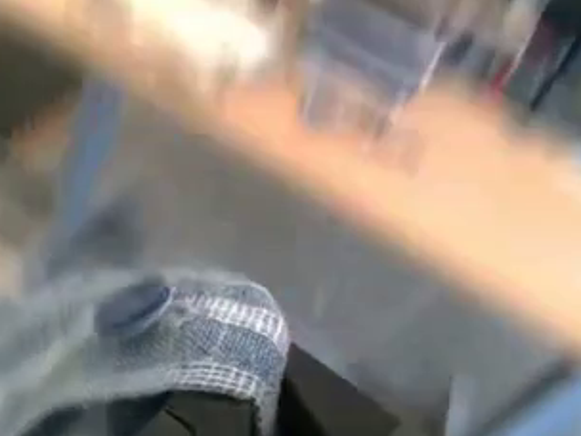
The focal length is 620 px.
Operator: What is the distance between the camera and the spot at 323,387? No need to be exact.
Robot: about 8 centimeters
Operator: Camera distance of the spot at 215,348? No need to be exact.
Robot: about 9 centimeters
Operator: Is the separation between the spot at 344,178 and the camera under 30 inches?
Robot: no
